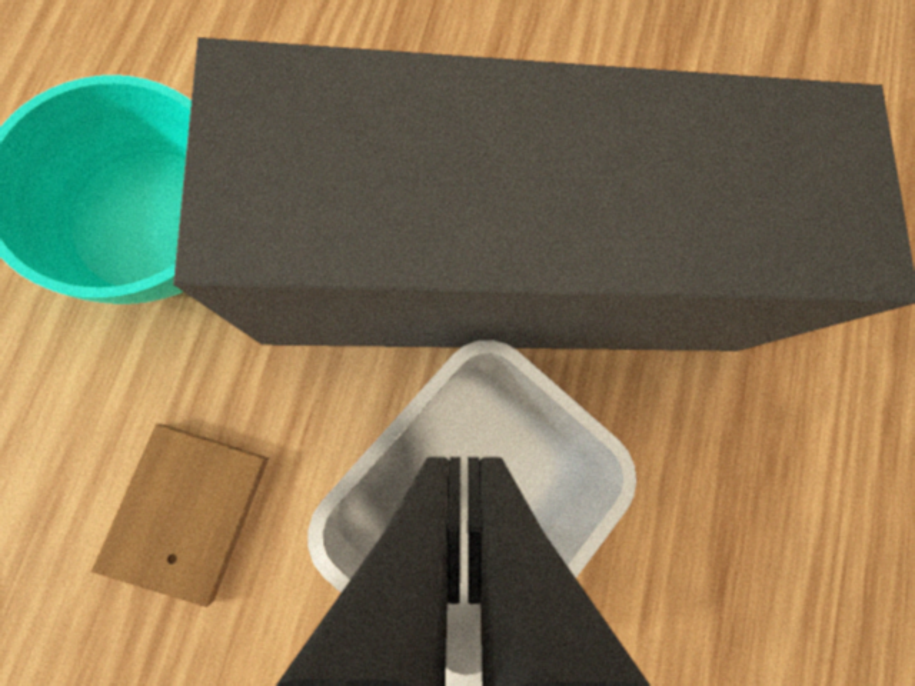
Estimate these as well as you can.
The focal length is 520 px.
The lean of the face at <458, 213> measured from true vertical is 90 deg.
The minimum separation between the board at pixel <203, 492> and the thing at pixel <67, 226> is 5.5 centimeters.
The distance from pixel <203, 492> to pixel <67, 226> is 14.3 centimeters.
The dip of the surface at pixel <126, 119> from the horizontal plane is 74 deg.
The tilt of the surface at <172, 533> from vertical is 90 deg.
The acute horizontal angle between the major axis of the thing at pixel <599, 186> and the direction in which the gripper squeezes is 1 deg.
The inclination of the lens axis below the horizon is 78 deg.
